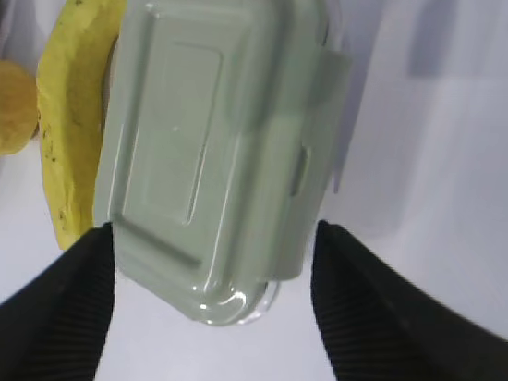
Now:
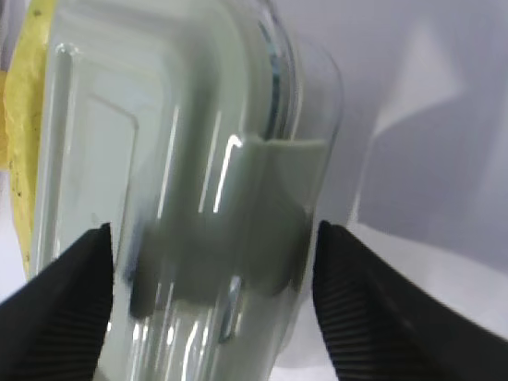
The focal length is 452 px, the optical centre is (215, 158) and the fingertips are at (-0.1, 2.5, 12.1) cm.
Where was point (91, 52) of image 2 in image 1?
[177, 6]
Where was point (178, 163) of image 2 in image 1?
[264, 73]
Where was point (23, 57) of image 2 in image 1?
[60, 40]
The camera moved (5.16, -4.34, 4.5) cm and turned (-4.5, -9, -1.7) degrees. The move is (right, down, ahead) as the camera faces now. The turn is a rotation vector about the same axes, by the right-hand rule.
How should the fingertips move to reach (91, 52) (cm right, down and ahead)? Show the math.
Match in image 1: (177, 6)
Lens distortion: small
With the camera's turn undone = (177, 6) rotated by (4.5, 9, 1.7) degrees = (253, -35)
Disparity in x = 253 - 91 = 162 px
Pixels from centre = 253 - 215 = 38 px
Depth = (focal length * move right - pixels from centre * move ahead) / disparity = (452 * 5.16 - 38 * 4.5) / 162 = (2332.32 - 171) / 162 = 2161.32 / 162 = 13.3 cm
Right of the camera = (x - centre x) * depth / focal length = (91 - 215) * 13.3 / 452 = -3.6 cm
Down from the camera = (y - centre y) * depth / focal length = (52 - 158) * 13.3 / 452 = -3.1 cm
Offset = (right, down, depth) - fingertips = (-3.6, -3.1, 13.3) - (-0.1, 2.5, 12.1) = (-3.5, -5.6, 1.2) cm
Is that point where the fingertips would close? no
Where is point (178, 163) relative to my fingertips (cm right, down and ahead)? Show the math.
Match in image 1: (264, 73)
Lens distortion: small
With the camera's turn undone = (264, 73) rotated by (4.5, 9, 1.7) degrees = (343, 35)
Disparity in x = 343 - 178 = 165 px
Pixels from centre = 343 - 215 = 128 px
Depth = (focal length * move right - pixels from centre * move ahead) / disparity = (452 * 5.16 - 128 * 4.5) / 165 = (2332.32 - 576) / 165 = 1756.32 / 165 = 10.6 cm
Right of the camera = (x - centre x) * depth / focal length = (178 - 215) * 10.6 / 452 = -0.9 cm
Down from the camera = (y - centre y) * depth / focal length = (163 - 158) * 10.6 / 452 = 0.1 cm
Offset = (right, down, depth) - fingertips = (-0.9, 0.1, 10.6) - (-0.1, 2.5, 12.1) = (-0.8, -2.4, -1.5) cm
Is that point where the fingertips would close? no
